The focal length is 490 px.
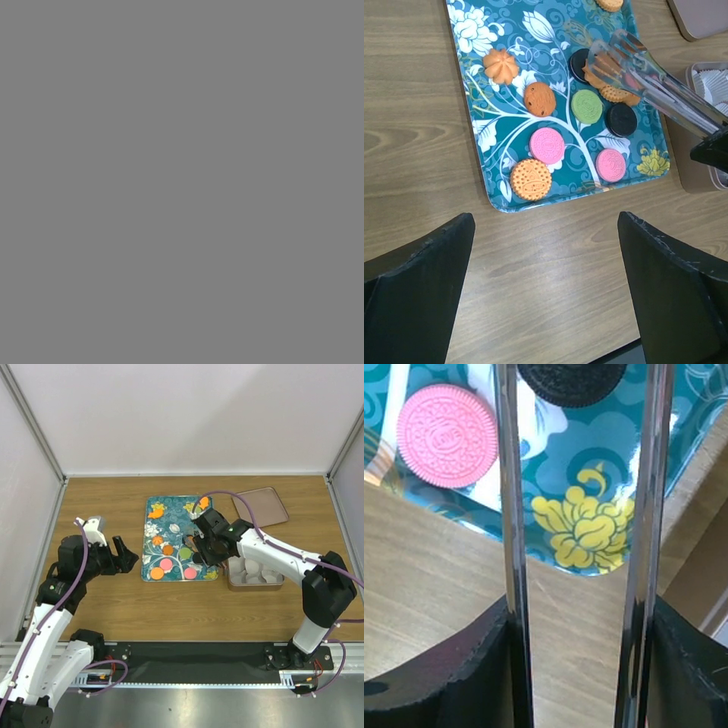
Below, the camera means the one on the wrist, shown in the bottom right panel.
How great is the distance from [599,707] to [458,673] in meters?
0.212

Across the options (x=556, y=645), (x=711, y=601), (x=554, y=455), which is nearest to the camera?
(x=711, y=601)

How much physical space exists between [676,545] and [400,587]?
14.4 centimetres

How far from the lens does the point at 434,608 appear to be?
0.264 m

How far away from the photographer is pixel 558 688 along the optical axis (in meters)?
0.278

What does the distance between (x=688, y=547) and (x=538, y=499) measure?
77mm

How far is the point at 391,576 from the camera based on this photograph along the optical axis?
0.847 feet

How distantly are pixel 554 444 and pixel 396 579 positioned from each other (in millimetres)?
110

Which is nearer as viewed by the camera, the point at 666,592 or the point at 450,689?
the point at 450,689

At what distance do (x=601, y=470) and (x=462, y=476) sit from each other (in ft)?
0.204

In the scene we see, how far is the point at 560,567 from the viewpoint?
22.6cm

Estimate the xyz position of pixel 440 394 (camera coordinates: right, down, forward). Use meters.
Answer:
(-0.044, -0.064, 0.209)

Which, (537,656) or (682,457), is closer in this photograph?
(682,457)

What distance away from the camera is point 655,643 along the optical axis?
0.111 meters

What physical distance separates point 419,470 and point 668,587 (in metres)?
0.132

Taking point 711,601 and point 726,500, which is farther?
point 726,500

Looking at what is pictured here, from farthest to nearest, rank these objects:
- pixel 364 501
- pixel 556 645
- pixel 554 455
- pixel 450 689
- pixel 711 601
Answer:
pixel 556 645 > pixel 364 501 > pixel 554 455 > pixel 711 601 > pixel 450 689

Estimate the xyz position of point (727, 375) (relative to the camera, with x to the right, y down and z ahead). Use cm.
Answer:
(7.2, -6.8, 18.9)

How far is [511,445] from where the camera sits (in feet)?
0.388

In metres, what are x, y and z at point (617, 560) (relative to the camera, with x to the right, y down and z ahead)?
(0.033, 0.007, 0.224)

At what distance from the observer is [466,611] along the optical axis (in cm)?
26.3

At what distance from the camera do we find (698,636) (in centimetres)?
10.1

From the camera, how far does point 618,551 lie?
22.5 cm
